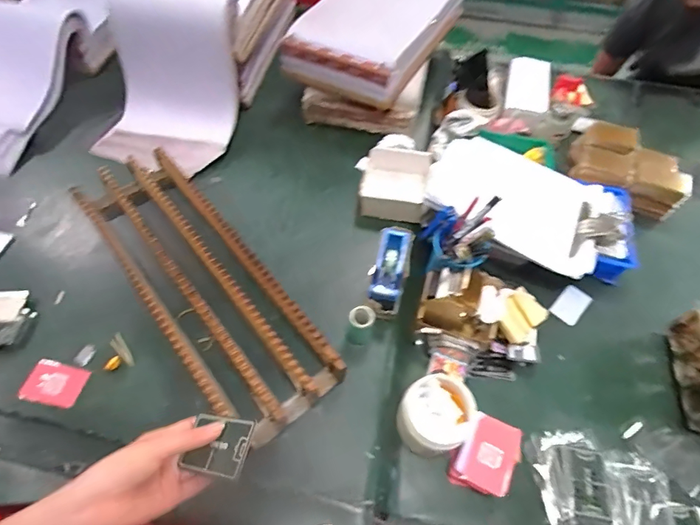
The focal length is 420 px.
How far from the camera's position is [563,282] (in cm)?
76.5

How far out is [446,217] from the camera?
698 millimetres

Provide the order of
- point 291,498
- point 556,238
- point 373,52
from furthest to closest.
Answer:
1. point 373,52
2. point 556,238
3. point 291,498

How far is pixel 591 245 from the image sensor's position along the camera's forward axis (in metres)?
0.722

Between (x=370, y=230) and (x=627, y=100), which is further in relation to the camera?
(x=627, y=100)

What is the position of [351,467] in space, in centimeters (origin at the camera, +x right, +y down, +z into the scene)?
(0.3, 28.0, 57.1)

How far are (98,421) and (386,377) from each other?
17.14 inches

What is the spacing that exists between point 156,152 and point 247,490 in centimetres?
60.5

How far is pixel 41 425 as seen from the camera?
616mm

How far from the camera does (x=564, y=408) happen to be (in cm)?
66.0

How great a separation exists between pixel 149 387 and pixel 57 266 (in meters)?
0.288

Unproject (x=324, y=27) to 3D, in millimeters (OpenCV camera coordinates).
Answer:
(-59, -542, 960)

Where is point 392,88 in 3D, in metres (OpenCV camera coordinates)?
(0.085, -0.347, 0.828)

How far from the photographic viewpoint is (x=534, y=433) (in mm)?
642

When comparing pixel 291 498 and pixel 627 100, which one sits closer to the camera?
pixel 291 498

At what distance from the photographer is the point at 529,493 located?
1.944 ft

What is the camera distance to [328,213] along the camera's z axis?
0.802 metres

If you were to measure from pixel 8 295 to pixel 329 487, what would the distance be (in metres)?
0.608

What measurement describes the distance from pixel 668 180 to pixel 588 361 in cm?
43.1

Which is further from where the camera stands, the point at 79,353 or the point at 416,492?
the point at 79,353

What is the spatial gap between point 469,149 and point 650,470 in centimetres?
61.1

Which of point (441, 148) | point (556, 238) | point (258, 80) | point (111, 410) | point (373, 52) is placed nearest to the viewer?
point (111, 410)

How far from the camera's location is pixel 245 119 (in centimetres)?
94.5
